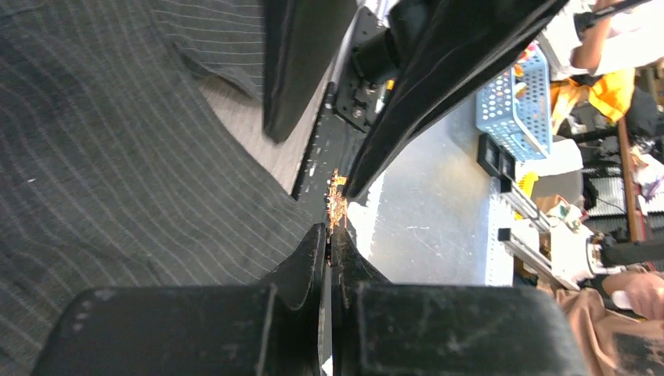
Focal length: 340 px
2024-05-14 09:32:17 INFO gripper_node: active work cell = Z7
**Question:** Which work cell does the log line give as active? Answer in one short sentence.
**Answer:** The active work cell is Z7.

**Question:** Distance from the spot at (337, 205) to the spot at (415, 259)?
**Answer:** 411 mm

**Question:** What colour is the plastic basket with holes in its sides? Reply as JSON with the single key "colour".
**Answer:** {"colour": "light blue"}

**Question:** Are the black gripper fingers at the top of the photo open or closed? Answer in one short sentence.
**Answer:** The gripper fingers at the top are open, with a gap between them.

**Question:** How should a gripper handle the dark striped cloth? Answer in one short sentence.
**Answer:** Pinch the cloth gently by an edge and lift it slowly so it doesn't snag or bunch up.

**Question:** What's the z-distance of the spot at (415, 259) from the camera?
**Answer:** 519 mm

